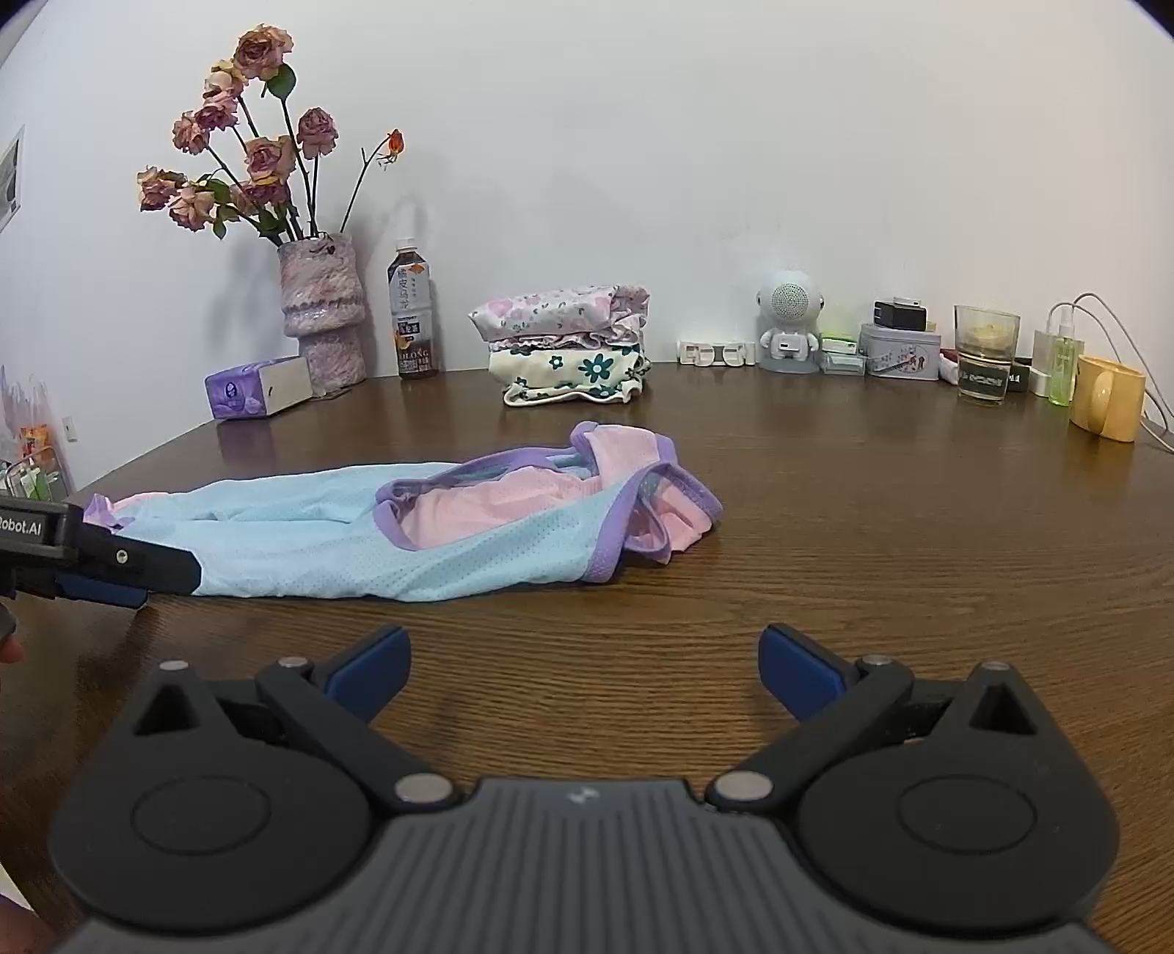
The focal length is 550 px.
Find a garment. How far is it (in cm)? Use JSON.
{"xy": [536, 376], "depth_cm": 55.6}
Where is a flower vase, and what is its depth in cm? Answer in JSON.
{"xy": [323, 306], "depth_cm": 71.2}
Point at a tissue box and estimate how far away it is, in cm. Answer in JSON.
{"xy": [263, 389], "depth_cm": 62.3}
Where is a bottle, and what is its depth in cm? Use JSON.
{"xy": [409, 286], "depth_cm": 71.7}
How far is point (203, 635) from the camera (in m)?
0.217
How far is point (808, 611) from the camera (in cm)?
21.5
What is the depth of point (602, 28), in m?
0.574
